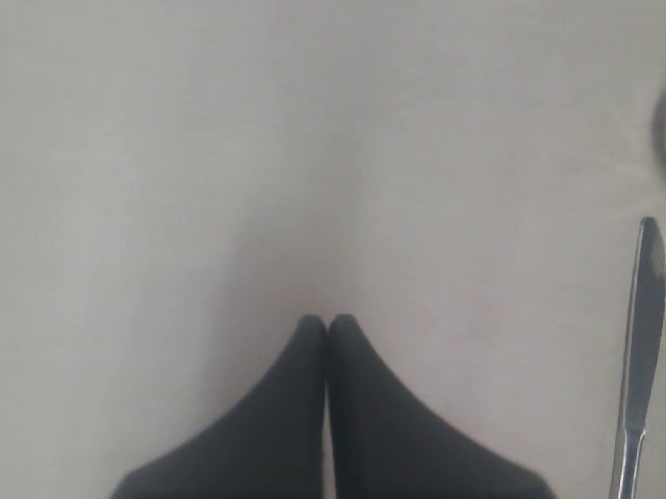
the point at (x=543, y=250) depth = 0.237 meters
more remote of the point at (x=100, y=194) and the point at (x=587, y=442) = The point at (x=587, y=442)
the point at (x=285, y=168) distance to camera = 0.220 meters
sensor-to-point at (x=83, y=364) distance = 0.209 meters
